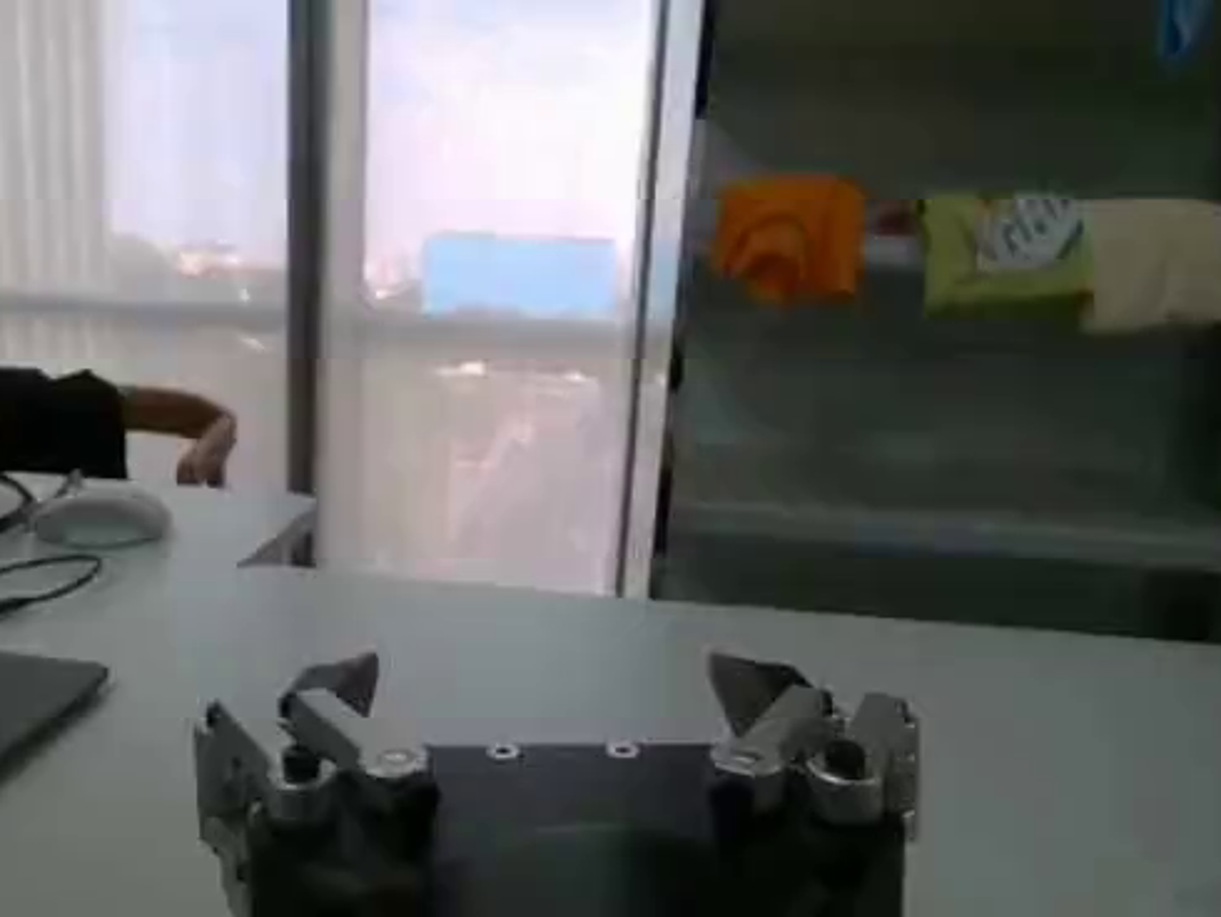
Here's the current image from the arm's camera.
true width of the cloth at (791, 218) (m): 0.18
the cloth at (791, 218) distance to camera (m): 1.02
